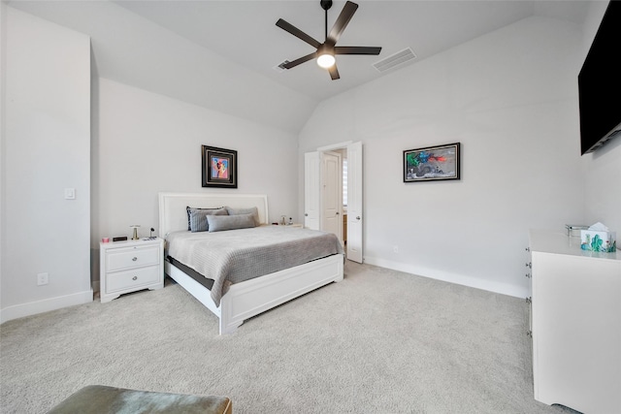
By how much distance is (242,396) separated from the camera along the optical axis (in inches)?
55.7

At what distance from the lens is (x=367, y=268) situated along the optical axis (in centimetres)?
397

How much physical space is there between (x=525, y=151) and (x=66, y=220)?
5.30 meters

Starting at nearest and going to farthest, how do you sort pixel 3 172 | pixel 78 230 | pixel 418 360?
1. pixel 418 360
2. pixel 3 172
3. pixel 78 230

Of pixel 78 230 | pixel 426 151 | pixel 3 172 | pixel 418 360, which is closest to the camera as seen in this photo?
pixel 418 360

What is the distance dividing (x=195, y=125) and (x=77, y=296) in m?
2.81

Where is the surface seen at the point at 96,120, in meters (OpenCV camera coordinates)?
(-2.81, -1.13, 3.02)

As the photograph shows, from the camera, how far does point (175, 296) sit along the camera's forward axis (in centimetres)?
283

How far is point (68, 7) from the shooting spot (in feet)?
7.76

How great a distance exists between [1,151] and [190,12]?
233 centimetres

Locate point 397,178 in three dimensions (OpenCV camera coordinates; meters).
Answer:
(1.45, -0.47, 3.84)

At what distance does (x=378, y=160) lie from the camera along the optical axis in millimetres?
4055

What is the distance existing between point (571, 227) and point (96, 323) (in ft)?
14.3

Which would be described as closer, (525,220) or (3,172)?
(3,172)

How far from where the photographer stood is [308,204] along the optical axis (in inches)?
204

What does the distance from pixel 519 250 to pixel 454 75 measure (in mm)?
2480

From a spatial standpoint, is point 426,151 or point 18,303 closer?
point 18,303

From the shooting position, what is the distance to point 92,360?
1.70 m

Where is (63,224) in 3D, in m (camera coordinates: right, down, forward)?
(-2.69, 0.19, 2.50)

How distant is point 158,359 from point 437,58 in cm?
476

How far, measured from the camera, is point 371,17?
2.64 meters

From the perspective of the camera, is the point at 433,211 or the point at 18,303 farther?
the point at 433,211

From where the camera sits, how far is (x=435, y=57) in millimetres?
3381
